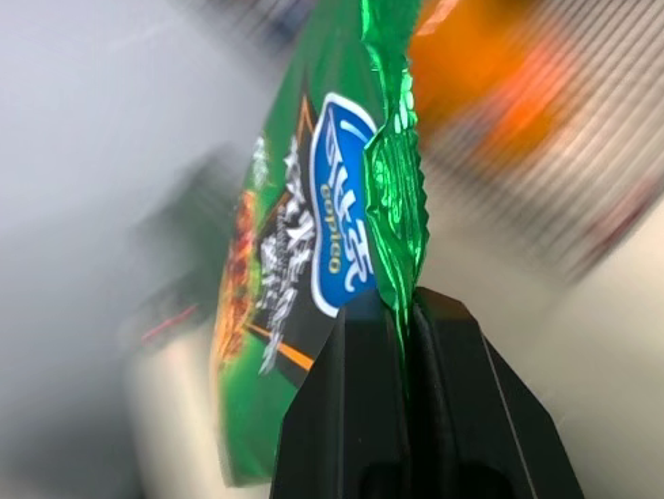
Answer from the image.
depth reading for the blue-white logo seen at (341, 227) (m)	0.118
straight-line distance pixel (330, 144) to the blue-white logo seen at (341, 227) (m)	0.023
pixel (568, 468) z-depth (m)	0.061
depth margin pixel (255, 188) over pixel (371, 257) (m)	0.097
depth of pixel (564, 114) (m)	0.328
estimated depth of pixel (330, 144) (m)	0.128
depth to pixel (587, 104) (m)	0.324
